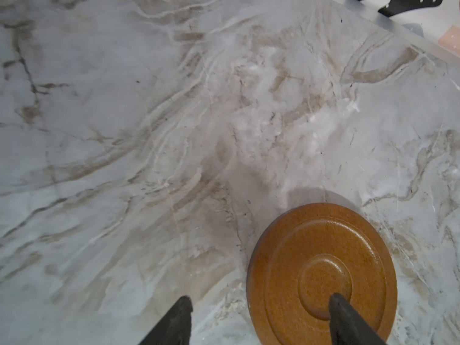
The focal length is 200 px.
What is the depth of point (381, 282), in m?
0.15
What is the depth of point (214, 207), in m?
0.14
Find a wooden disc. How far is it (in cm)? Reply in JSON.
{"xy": [302, 252], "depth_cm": 14.3}
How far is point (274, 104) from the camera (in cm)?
16.5
